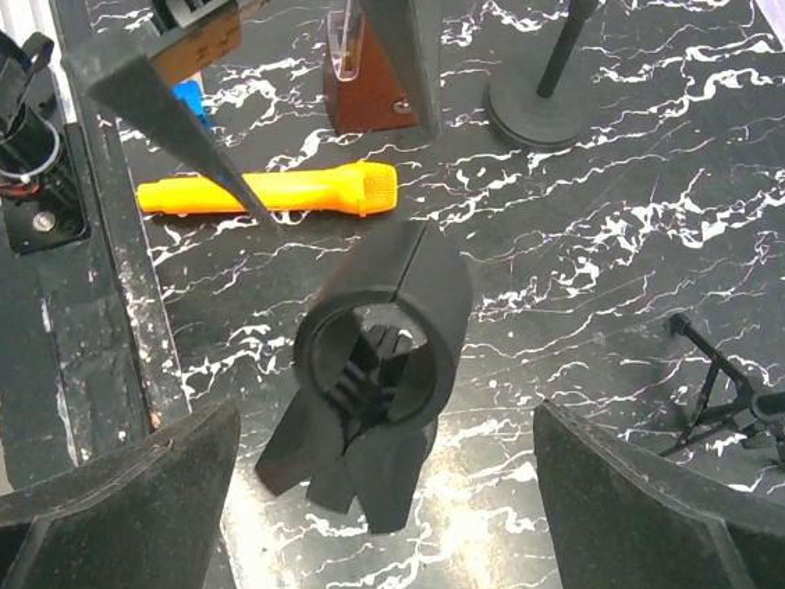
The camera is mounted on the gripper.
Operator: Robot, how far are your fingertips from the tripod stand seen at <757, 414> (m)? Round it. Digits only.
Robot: 0.36
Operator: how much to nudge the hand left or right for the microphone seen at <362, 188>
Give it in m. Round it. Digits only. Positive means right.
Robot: -0.02
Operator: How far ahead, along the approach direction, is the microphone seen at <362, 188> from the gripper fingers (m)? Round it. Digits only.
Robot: 0.33
